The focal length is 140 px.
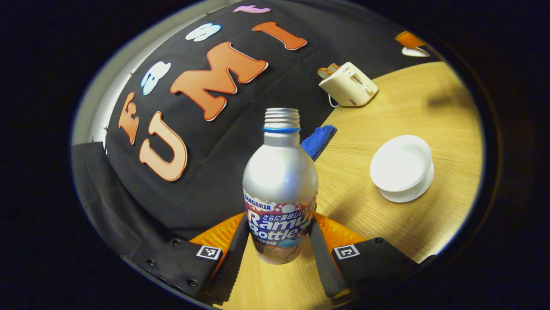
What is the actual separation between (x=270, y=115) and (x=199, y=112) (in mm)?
468

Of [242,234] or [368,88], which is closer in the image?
[242,234]

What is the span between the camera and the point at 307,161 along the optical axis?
9.3 centimetres

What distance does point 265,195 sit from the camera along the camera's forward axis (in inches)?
3.26

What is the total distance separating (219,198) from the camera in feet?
1.703

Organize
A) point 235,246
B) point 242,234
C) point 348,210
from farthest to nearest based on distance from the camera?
point 348,210 > point 242,234 > point 235,246

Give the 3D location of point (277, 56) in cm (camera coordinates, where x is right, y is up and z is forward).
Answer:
(1.2, 46.5, 41.3)

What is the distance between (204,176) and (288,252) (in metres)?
0.479

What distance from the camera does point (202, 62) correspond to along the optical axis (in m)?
0.380

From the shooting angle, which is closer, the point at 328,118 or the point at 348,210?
the point at 348,210

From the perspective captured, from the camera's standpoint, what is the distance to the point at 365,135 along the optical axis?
26.9 centimetres

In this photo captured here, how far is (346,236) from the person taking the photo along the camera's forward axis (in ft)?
0.259

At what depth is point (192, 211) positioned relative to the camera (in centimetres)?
49.9

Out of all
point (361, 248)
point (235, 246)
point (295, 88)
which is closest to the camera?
point (361, 248)

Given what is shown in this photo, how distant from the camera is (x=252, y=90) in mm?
439

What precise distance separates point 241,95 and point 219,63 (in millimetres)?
200

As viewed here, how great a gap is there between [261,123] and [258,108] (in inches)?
2.45

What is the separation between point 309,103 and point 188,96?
487 mm

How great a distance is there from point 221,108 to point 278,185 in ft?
1.506

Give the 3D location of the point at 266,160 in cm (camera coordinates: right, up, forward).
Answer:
(-0.5, -0.2, 8.9)

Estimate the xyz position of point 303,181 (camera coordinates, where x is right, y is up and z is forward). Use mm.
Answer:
(18, -18, 86)

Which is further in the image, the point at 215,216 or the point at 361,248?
the point at 215,216

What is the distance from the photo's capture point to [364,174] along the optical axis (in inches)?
8.05
